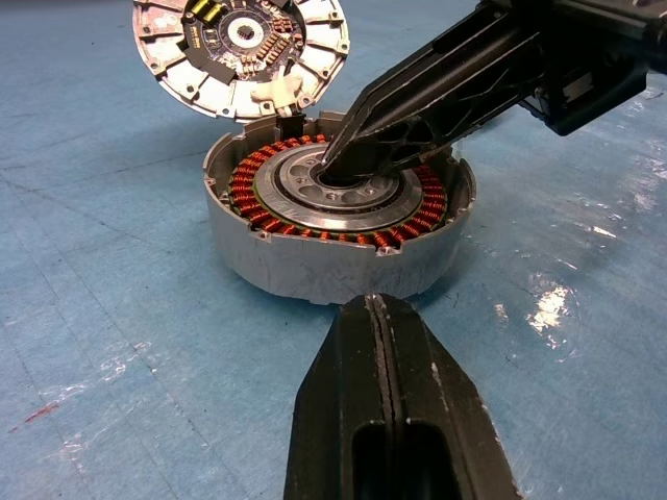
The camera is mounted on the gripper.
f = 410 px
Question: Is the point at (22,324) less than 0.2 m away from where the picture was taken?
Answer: yes

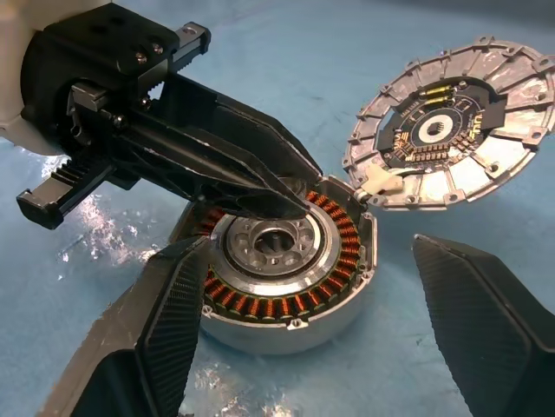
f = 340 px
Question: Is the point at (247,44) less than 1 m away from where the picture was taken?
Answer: yes

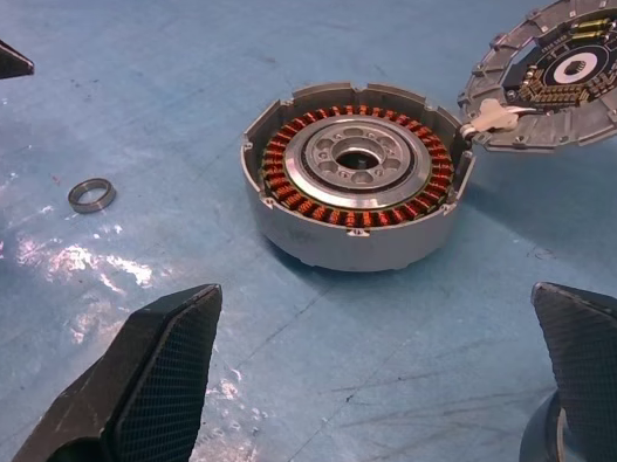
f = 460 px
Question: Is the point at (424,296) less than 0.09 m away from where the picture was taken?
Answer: no

